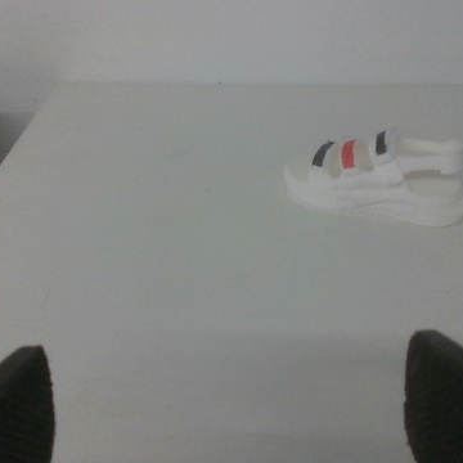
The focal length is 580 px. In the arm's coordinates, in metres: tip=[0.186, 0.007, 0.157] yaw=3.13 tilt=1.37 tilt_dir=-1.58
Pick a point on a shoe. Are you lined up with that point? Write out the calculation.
Shoe: pixel (378, 180)
Where the gripper would land if lowered straight down: below the image
Gap right in the image: about 0.113 m
Gap up in the image: about 0.281 m
Image right, in the arm's axes = (cos(yaw), sin(yaw)) = (cos(3.13), sin(3.13)) = (-1.000, 0.012)
Image up, in the arm's axes = (-sin(yaw), cos(yaw)) = (-0.012, -1.000)
Move = gap right * image right + gap up * image up = 0.113 * (-1.000, 0.012) + 0.281 * (-0.012, -1.000) = (-0.116, -0.280) m
New position = tip + move = (0.186, 0.007) + (-0.116, -0.280) = (0.070, -0.273) m
Distance to move = sqrt((-0.116)^2 + (-0.280)^2) = 0.303 m
Lined up (within 0.02 m)? 0.303 >= 0.02, so no
